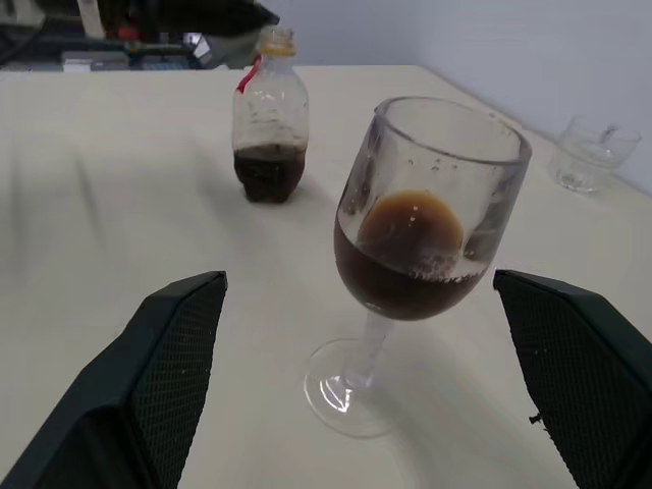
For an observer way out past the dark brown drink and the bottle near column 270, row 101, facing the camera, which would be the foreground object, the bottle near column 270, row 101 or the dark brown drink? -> the bottle
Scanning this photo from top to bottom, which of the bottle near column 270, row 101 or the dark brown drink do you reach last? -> the dark brown drink
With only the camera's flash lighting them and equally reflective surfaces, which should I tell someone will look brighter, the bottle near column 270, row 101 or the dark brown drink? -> the dark brown drink
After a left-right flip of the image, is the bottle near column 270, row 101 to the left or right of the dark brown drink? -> right
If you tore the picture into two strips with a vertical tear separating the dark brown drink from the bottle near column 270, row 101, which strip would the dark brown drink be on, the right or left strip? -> right
